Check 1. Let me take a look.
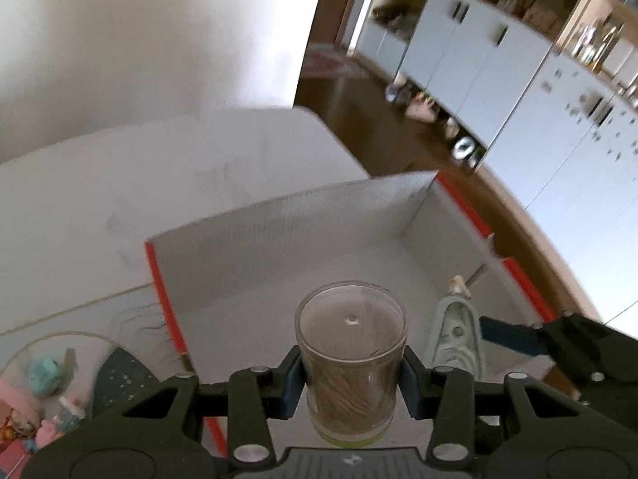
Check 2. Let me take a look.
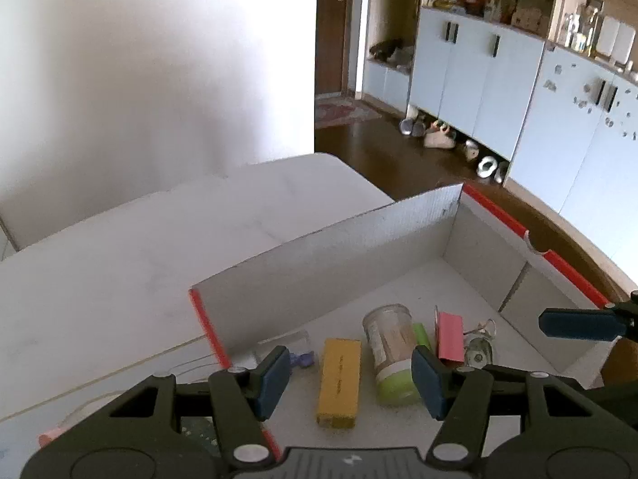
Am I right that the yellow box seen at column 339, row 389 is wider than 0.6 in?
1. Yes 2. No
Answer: 1. Yes
